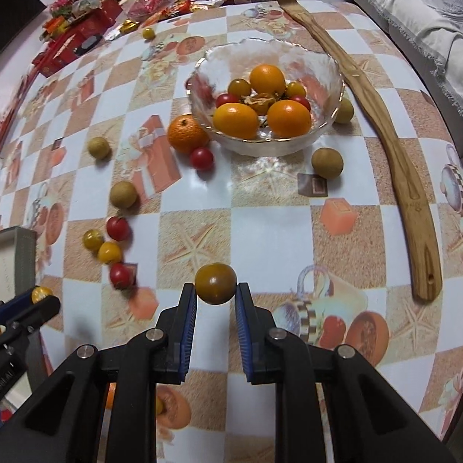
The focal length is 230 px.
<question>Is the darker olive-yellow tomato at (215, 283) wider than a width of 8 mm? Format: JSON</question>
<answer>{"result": true}</answer>
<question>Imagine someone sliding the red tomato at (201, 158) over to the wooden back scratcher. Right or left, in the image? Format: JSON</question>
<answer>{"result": "right"}</answer>
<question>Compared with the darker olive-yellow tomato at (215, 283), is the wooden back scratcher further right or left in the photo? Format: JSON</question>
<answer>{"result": "right"}</answer>
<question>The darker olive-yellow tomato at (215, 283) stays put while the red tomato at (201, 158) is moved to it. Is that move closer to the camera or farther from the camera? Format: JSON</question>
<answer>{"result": "closer"}</answer>
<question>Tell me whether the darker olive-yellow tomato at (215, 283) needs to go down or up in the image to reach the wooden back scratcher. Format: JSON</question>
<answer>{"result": "up"}</answer>
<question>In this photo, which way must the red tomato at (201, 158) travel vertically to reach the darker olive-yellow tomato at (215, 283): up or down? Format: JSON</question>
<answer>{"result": "down"}</answer>
